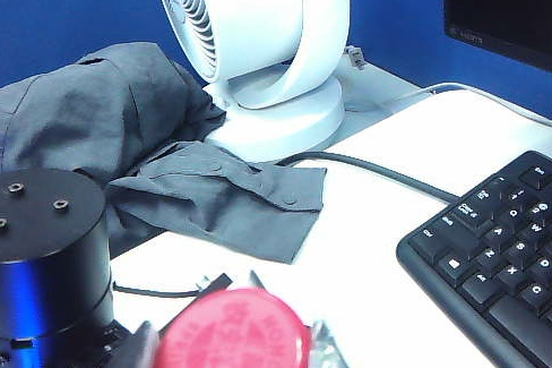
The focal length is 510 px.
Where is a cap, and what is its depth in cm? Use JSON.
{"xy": [231, 348], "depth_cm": 9.1}
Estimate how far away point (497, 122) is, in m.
0.52
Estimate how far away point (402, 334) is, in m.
0.35
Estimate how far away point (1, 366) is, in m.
0.21
